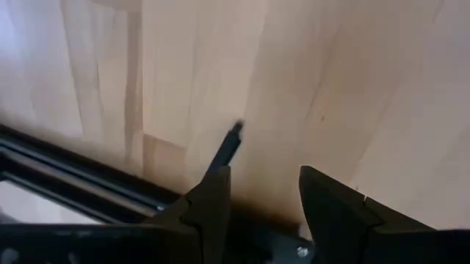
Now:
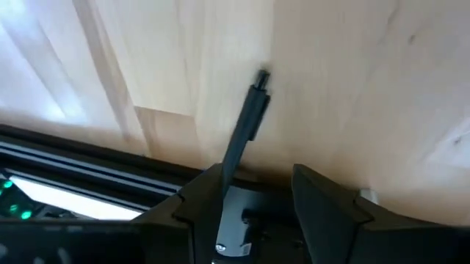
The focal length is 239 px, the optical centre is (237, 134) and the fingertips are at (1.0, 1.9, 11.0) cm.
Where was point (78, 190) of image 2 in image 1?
[67, 201]
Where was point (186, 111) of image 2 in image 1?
[182, 143]
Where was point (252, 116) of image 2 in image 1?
[226, 153]
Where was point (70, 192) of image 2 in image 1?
[58, 203]
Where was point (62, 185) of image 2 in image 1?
[52, 195]
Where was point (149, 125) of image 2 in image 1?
[149, 151]
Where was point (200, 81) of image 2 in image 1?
[197, 123]
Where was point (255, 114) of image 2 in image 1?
[229, 151]
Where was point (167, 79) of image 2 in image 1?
[174, 118]
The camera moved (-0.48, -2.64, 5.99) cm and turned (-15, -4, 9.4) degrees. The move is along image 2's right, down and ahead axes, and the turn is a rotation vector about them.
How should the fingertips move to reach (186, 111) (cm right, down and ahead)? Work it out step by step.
Same point in image 1: (182, 143)
Lens distortion: small
With the camera's turn undone = (182, 143) rotated by (15, 4, -9.4) degrees = (195, 88)
Shift in y = 88 - 111 = -23 px
Pixels from centre = 88 - 134 = -46 px
Depth = (focal length * move down - pixels from centre * move ahead) / shift = (239 * (-2.64) - (-46) * 5.99) / (-23) = (-630.96 - (-275.54)) / (-23) = -355.42 / (-23) = 15.5 cm
Right of the camera = (x - centre x) * depth / focal length = (186 - 237) * 15.5 / 239 = -3.3 cm
Down from the camera = (y - centre y) * depth / focal length = (111 - 134) * 15.5 / 239 = -1.5 cm
From the fingertips = (right, down, depth) - fingertips = (-3.3, -1.5, 15.5) - (1.0, 1.9, 11.0) = (-4.3, -3.4, 4.5) cm
Between the fingers? no
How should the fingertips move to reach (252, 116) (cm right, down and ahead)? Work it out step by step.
Same point in image 1: (226, 153)
Lens distortion: small
With the camera's turn undone = (226, 153) rotated by (15, 4, -9.4) degrees = (241, 90)
Shift in y = 90 - 116 = -26 px
Pixels from centre = 90 - 134 = -44 px
Depth = (focal length * move down - pixels from centre * move ahead) / shift = (239 * (-2.64) - (-44) * 5.99) / (-26) = (-630.96 - (-263.56)) / (-26) = -367.4 / (-26) = 14.1 cm
Right of the camera = (x - centre x) * depth / focal length = (252 - 237) * 14.1 / 239 = 0.9 cm
Down from the camera = (y - centre y) * depth / focal length = (116 - 134) * 14.1 / 239 = -1.1 cm
From the fingertips = (right, down, depth) - fingertips = (0.9, -1.1, 14.1) - (1.0, 1.9, 11.0) = (-0.1, -3.0, 3.1) cm
Between the fingers? no
